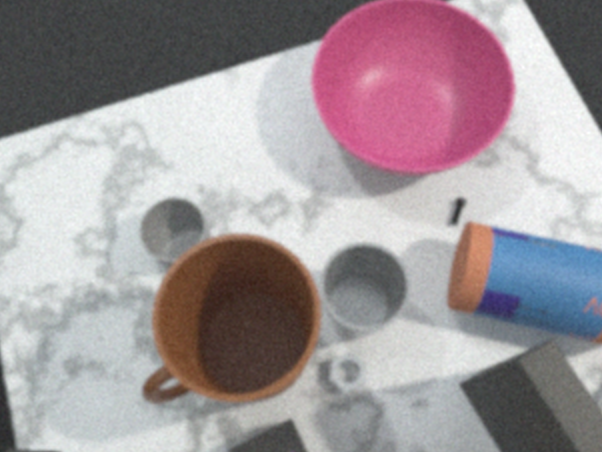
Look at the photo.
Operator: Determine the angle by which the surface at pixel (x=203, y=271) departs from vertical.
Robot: 3 degrees
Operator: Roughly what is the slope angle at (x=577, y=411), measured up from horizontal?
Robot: 0 degrees
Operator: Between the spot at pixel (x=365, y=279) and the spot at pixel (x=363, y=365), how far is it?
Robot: 3 inches
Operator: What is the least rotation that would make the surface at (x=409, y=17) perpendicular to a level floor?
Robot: 20 degrees
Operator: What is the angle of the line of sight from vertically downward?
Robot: 19 degrees
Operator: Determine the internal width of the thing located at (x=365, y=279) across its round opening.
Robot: 2 inches
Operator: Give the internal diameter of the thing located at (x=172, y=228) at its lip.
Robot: 2 inches
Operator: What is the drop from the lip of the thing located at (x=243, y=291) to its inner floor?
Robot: 5 inches
